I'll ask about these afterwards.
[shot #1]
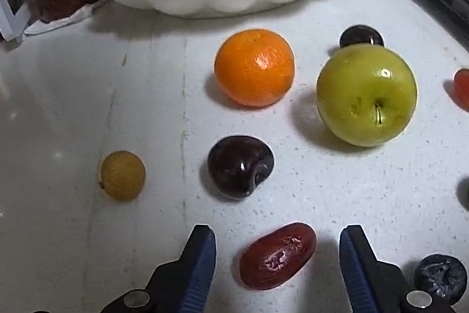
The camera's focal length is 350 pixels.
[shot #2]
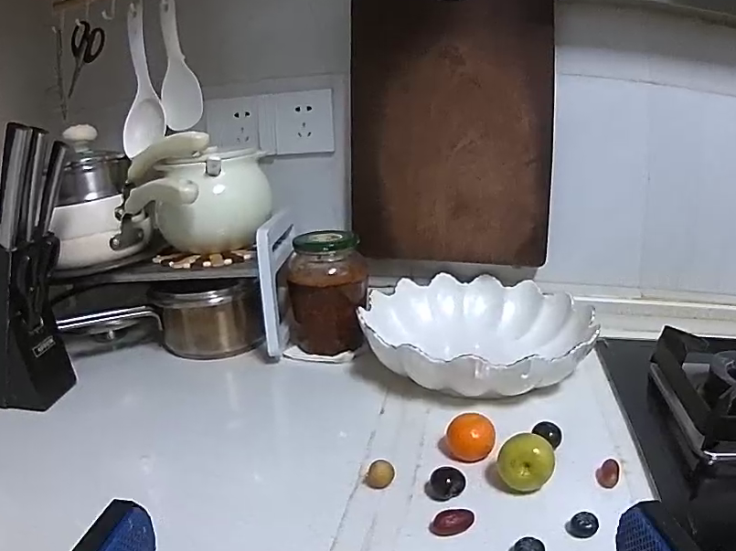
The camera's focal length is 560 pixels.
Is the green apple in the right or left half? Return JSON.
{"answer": "right"}
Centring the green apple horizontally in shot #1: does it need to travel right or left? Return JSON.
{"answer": "left"}
